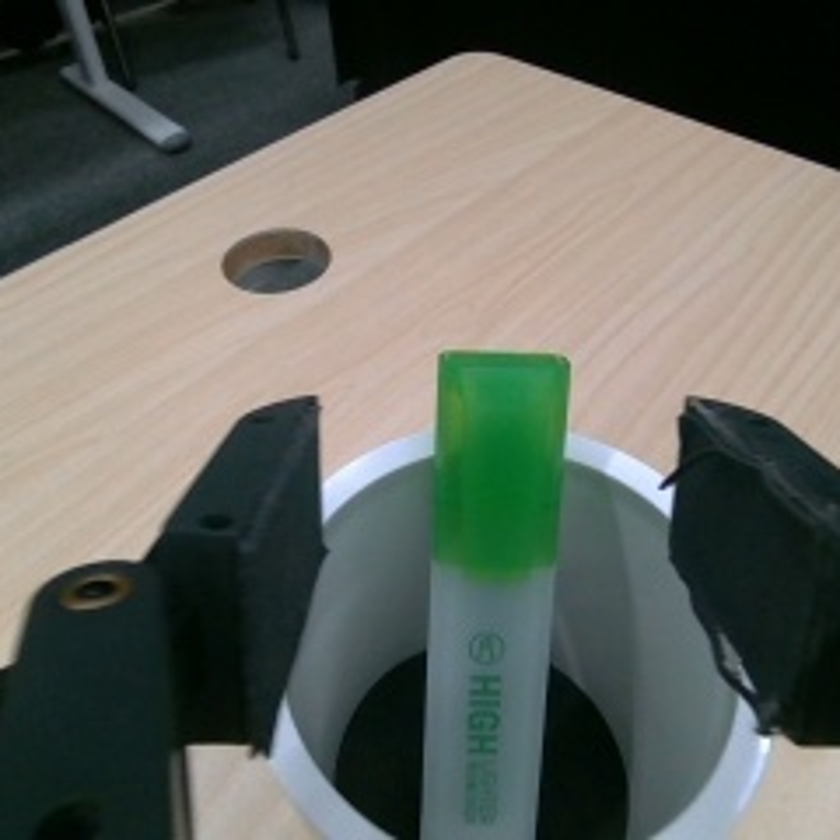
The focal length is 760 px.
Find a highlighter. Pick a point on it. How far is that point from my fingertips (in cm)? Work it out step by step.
Where the fingertips would meet: pixel (502, 470), depth: about 11.4 cm
Highlighter: pixel (498, 526), depth: about 12.9 cm
Ahead = object depth - fingertip depth = 12.9 - 11.4 = 1.5 cm
Right of the fingertips: about 0.1 cm
Down from the fingertips: about 1.1 cm
Straight-line distance = sqrt(ahead^2 + right^2 + down^2) = sqrt(1.5^2 + 0.1^2 + 1.1^2) = 1.9 cm
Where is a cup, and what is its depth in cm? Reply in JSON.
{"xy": [649, 698], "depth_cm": 17.2}
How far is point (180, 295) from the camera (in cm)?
33.5
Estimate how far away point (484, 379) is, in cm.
10.2
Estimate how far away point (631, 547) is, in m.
0.153
